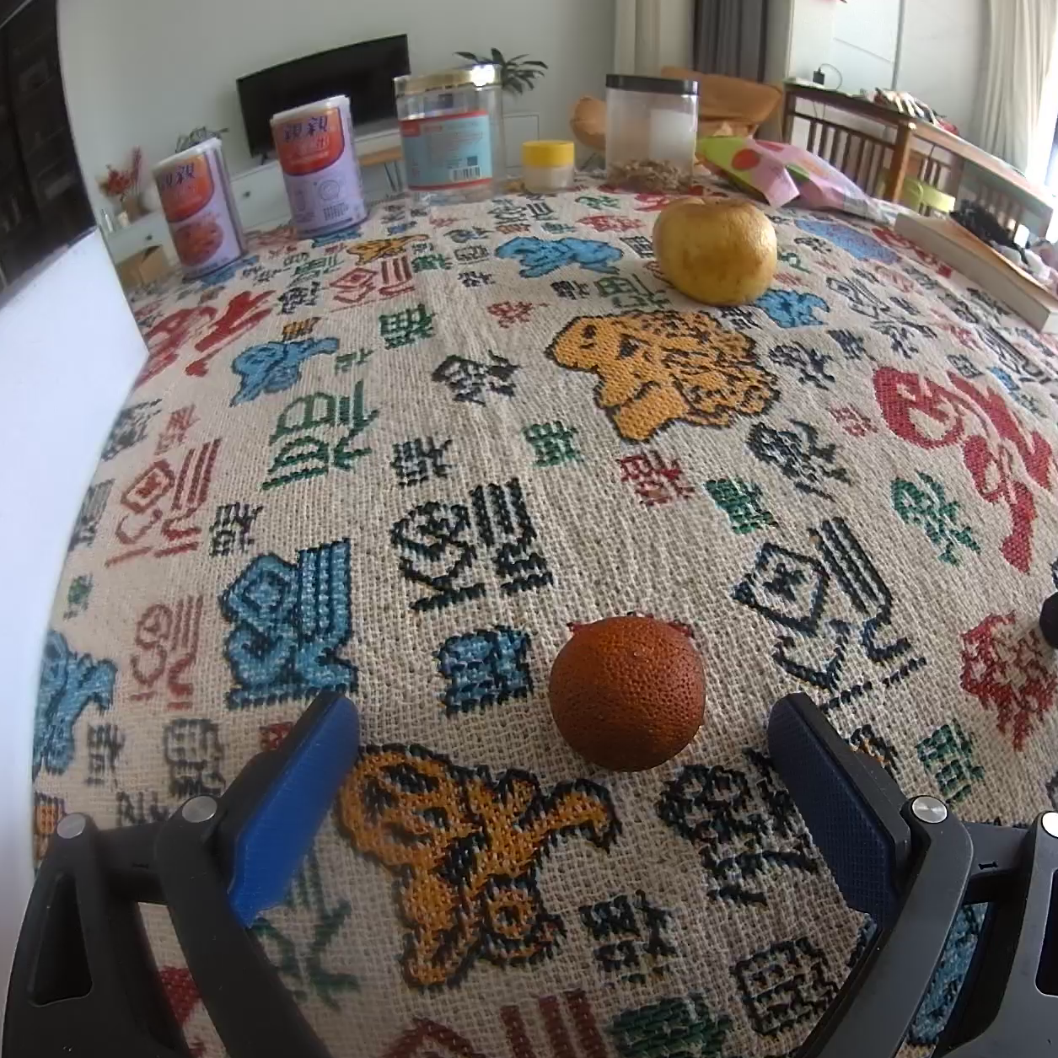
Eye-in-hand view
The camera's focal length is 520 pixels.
Is the yellow fruit at (716, 249) less or more of a hazard to an arm working on the right side of the view than to one on the left? Answer in JSON. Answer: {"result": "more"}
If the screen darkens row by row starting at the top, which of the jars or the orange at (628, 694) goes dark first? Answer in JSON. Answer: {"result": "the jars"}
From the camera's view, can you rule out the yellow fruit at (716, 249) being to the left of the jars? Answer in JSON. Answer: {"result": "yes"}
A tray lid slides in from the camera's right side. Which is hidden first: the jars or the orange at (628, 694)? Answer in JSON. Answer: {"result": "the orange"}
